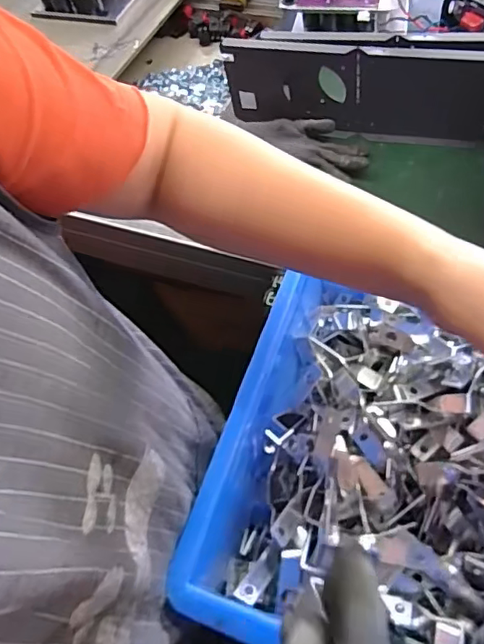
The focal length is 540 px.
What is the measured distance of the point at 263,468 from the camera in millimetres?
498

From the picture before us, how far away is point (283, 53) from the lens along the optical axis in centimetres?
61.1

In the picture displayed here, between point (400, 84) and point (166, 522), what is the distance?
21.44 inches

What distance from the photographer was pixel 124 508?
0.34 metres

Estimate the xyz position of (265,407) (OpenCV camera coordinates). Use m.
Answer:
(0.023, 0.059, 0.498)

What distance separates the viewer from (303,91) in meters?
0.70

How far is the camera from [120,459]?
0.33 metres

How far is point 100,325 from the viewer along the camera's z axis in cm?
32.1

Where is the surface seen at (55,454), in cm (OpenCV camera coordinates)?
(-8.1, 4.9, 27.6)

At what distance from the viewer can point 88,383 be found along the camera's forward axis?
0.959 feet

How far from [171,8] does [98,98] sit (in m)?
0.89

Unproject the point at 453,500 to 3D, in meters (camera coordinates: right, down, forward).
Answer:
(0.167, 0.124, 0.457)

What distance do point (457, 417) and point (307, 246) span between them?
9.29 inches

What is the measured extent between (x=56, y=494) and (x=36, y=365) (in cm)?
6.0

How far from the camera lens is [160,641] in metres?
0.38

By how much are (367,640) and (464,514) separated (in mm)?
222

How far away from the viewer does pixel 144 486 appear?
35.5cm
